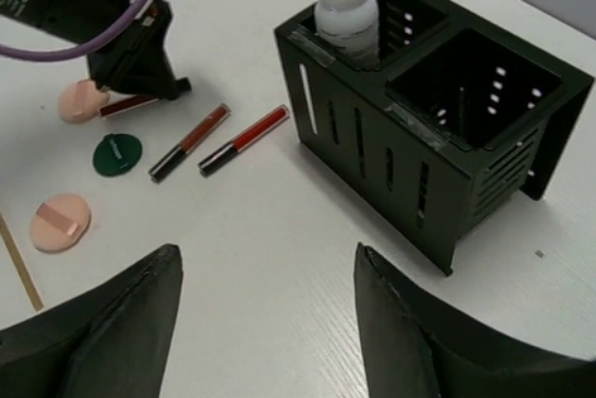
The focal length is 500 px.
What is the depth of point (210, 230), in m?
0.43
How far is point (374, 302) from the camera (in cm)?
11.7
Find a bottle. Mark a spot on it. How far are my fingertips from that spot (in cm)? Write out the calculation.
Where the fingertips would meet: at (267, 257), depth ≈ 14.9 cm
Bottle: at (345, 12), depth ≈ 32.8 cm
Forward = object depth - fingertip depth = 32.8 - 14.9 = 17.9 cm
Right of the fingertips ≈ 4.4 cm
Down from the fingertips ≈ -14.3 cm
Straight-line distance = sqrt(forward^2 + right^2 + down^2) = sqrt(17.9^2 + 4.4^2 + (-14.3)^2) = 23.3 cm
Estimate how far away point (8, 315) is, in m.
0.42
